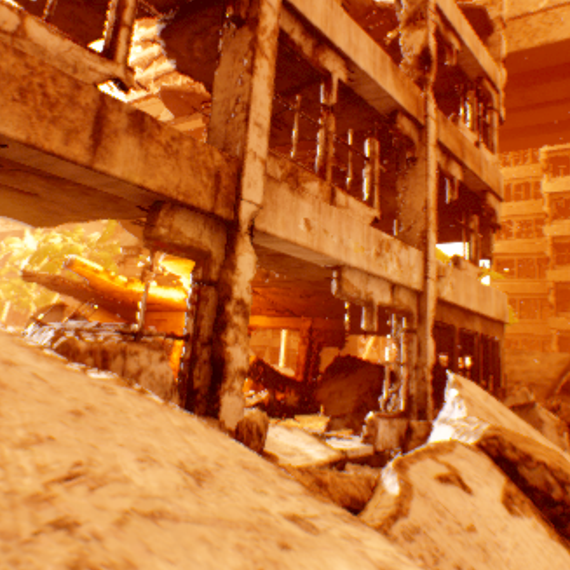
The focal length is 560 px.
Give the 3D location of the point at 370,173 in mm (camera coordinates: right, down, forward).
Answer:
(1311, -1784, 8647)

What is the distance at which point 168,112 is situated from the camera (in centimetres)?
2474

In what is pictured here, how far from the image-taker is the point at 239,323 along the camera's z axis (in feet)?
18.7

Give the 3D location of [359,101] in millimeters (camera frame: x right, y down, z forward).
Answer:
(1327, -3307, 9691)

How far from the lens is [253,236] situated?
5908mm

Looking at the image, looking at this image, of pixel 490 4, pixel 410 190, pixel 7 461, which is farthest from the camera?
pixel 490 4

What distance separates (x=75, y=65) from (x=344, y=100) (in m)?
6.16

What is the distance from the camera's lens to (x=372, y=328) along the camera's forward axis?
27.7 feet

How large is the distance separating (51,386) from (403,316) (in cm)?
752

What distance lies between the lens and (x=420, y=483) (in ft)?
16.2

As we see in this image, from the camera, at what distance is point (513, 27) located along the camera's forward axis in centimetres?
2354

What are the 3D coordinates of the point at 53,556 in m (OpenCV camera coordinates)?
(-0.60, 0.68, 1.52)

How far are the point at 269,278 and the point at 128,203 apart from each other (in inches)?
238

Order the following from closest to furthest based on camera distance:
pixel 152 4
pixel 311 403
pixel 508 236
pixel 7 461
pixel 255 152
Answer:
1. pixel 7 461
2. pixel 255 152
3. pixel 152 4
4. pixel 311 403
5. pixel 508 236

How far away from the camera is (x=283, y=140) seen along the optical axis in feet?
39.1

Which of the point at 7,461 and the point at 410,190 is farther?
the point at 410,190

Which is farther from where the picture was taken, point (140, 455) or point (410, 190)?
point (410, 190)

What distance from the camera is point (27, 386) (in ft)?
8.16

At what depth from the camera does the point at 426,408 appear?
9.52 m

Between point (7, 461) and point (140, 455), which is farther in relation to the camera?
point (140, 455)

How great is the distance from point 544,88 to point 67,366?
29.1 meters

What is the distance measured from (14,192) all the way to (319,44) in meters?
4.47

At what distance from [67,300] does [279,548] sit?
75.7m
